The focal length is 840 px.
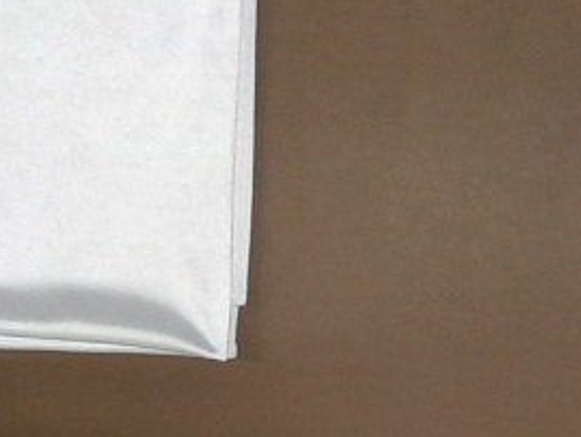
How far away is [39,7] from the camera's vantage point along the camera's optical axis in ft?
2.011

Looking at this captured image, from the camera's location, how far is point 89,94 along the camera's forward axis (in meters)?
0.609

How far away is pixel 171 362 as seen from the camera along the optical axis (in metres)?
0.599

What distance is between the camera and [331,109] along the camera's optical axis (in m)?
0.608

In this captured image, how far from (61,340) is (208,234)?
13.1 centimetres

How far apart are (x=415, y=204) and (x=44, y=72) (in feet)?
0.919

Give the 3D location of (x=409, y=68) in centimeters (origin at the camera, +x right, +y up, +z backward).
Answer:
(8.3, 10.3, -60.9)

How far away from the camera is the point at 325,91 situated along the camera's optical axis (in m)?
0.609

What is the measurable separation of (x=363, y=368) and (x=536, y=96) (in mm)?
226

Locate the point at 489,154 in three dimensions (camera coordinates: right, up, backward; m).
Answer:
(0.140, 0.043, -0.604)

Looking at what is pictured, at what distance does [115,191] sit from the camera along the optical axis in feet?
1.977

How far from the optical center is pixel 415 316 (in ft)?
1.962

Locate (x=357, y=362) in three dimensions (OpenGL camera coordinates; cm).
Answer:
(4.8, -10.4, -59.7)

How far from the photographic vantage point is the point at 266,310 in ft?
1.970

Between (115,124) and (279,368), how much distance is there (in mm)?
210

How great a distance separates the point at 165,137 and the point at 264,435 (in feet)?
0.738

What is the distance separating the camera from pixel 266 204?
0.605 metres

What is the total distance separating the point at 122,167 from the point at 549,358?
0.334m
